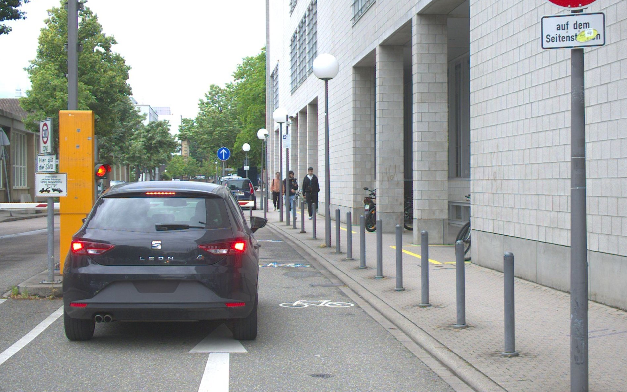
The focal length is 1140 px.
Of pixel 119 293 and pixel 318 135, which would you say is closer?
pixel 119 293

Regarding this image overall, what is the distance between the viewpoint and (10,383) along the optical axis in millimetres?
8228

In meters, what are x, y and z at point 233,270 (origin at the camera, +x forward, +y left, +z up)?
(9.73, 0.68, -0.64)

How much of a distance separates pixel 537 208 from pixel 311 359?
21.4 ft

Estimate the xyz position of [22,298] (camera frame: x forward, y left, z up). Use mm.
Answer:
(13617, 3485, -1222)

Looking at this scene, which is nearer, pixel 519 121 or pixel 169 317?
pixel 169 317

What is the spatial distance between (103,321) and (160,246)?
2.57 feet

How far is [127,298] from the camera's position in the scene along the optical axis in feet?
30.0

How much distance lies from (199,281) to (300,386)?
1606 mm

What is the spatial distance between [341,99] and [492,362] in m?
31.2

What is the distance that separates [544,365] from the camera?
8.82 metres

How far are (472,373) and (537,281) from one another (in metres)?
6.72

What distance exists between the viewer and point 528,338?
406 inches

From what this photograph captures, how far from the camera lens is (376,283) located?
1571 centimetres

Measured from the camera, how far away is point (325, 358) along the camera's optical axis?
9.59 m

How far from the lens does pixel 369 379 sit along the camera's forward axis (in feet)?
28.3

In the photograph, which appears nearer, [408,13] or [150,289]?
[150,289]

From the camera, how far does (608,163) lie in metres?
12.3

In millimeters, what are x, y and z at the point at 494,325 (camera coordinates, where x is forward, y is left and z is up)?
(11188, -1775, -1265)

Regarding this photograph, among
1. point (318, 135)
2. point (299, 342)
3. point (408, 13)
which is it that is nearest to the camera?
point (299, 342)

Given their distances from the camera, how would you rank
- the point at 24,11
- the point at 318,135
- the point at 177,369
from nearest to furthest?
the point at 177,369 → the point at 24,11 → the point at 318,135

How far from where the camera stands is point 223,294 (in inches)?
377

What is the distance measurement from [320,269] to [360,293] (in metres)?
3.68
